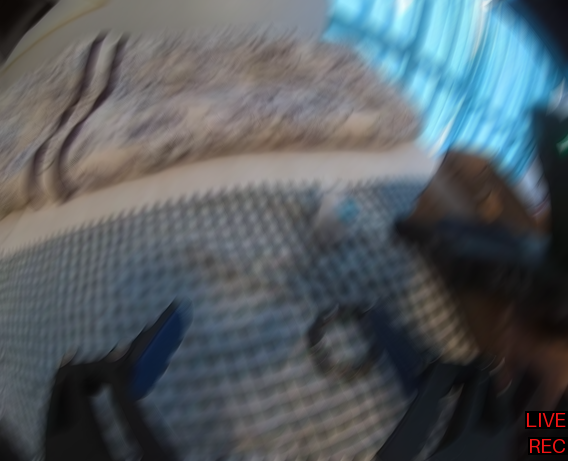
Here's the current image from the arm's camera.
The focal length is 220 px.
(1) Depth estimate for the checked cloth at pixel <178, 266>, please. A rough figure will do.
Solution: 0.22 m
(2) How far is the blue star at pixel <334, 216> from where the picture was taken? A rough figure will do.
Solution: 0.23 m
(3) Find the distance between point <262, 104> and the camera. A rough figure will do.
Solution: 0.34 m
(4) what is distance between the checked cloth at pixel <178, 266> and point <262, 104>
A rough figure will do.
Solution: 0.31 m
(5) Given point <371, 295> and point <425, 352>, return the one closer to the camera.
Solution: point <425, 352>
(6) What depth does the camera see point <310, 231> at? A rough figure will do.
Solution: 0.27 m
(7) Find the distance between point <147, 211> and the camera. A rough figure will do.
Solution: 0.26 m
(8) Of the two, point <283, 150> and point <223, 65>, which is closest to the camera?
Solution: point <283, 150>
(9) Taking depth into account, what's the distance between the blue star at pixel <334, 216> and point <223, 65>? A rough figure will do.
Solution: 0.56 m
